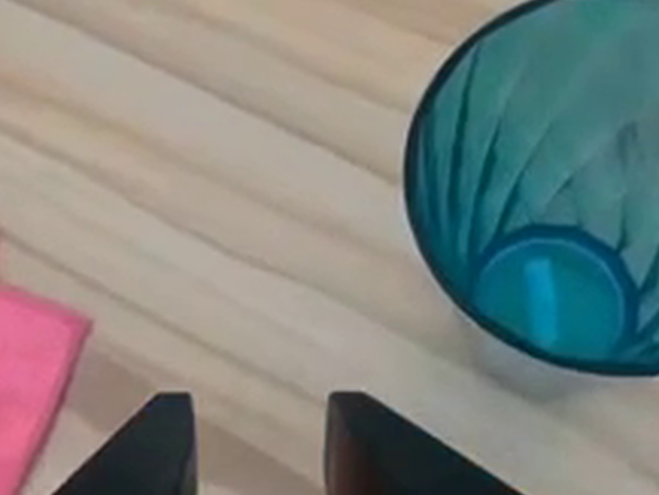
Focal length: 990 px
i need the depth for the teal tumbler at pixel <621, 180>
=> It's about 13.1 inches away.
What is the depth value of pixel <566, 247>?
=> Maybe 14.8 inches.
hey which is further back, pixel <293, 74> or pixel <95, 493>
=> Pixel <293, 74> is more distant.
Compute the depth of pixel <423, 463> in camera coordinates.
=> Estimated at 3.4 inches.
What is the direct line distance between the teal tumbler at pixel <621, 180> and pixel <423, 463>?
=> About 10.4 inches apart.
Is it more than 9.3 inches from the camera to pixel <320, 472>? Answer yes or no.
=> yes
Check: pixel <135, 122> nearer than 7 inches to camera? Answer yes or no.
=> no
